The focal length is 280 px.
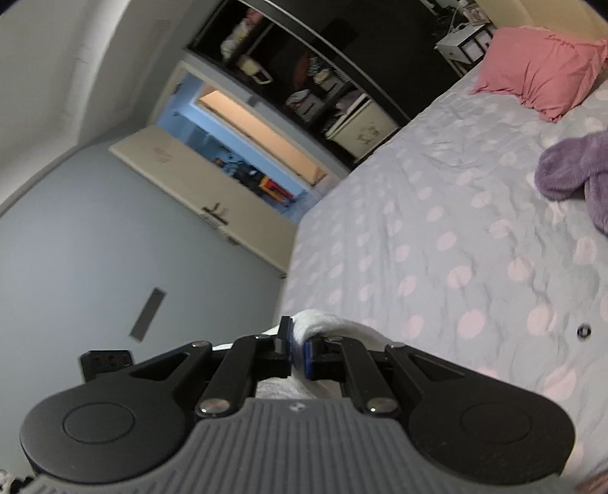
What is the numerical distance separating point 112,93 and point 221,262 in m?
1.880

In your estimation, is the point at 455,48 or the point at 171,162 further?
the point at 171,162

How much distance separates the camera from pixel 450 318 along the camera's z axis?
63.7 centimetres

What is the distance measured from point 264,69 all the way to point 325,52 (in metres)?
0.792

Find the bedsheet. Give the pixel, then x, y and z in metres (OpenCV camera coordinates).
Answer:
(456,243), at (0.457, -0.036, 0.759)

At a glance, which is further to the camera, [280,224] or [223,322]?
[280,224]

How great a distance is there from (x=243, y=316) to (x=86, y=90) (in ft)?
7.621

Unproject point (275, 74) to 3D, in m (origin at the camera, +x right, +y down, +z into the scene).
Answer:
(-0.279, -1.880, 2.530)

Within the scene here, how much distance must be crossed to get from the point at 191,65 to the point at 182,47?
22.7 centimetres

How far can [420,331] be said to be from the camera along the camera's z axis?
69.5 cm

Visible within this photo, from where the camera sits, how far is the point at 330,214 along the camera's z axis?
169.5 cm

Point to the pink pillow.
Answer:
(539,79)

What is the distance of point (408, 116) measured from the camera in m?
2.237

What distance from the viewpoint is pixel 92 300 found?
4.894ft

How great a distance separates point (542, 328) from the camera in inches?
16.17

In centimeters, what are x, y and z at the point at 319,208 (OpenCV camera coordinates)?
(11.9, -32.2, 191.7)

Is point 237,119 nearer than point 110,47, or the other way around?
point 110,47

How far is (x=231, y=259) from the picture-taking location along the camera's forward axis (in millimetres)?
2487

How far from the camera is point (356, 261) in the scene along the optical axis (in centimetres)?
116.0
